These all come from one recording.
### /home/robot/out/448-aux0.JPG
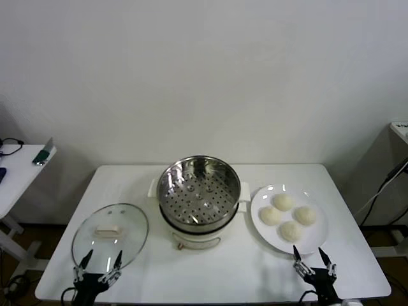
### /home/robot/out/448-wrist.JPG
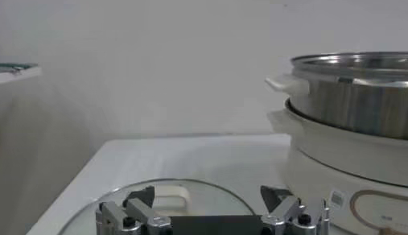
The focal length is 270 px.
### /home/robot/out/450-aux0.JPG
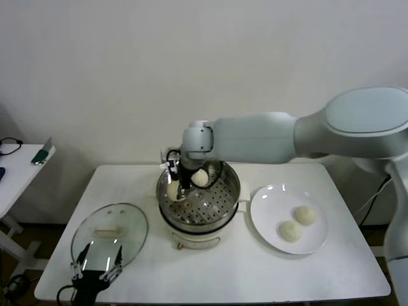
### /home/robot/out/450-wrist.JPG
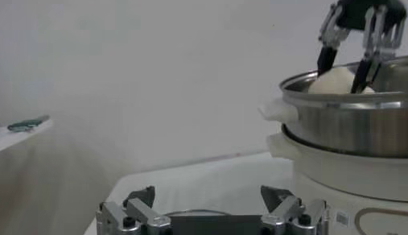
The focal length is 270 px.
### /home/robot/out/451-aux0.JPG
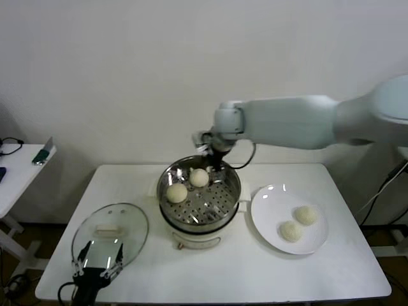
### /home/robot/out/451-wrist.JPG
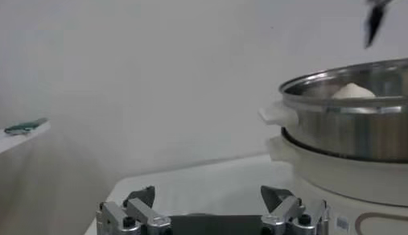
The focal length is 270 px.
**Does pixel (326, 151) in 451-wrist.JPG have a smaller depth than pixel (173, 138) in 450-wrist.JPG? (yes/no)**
yes

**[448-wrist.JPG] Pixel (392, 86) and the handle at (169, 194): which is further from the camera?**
the handle at (169, 194)

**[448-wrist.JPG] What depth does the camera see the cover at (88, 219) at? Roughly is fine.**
15 in

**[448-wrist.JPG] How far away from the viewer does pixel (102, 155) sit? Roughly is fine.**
24 in

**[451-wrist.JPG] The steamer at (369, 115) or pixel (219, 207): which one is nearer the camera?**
the steamer at (369, 115)

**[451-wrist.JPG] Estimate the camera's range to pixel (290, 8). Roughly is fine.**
25 in

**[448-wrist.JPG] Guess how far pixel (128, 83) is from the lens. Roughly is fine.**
27 in

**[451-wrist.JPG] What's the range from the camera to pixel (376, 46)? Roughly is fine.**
26 in

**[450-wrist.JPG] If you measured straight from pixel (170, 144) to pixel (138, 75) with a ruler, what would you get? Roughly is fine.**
8 in

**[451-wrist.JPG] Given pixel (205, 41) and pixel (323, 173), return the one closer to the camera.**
pixel (323, 173)

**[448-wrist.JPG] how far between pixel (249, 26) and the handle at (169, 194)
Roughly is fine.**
19 in

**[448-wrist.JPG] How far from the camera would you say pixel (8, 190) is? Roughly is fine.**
30 in

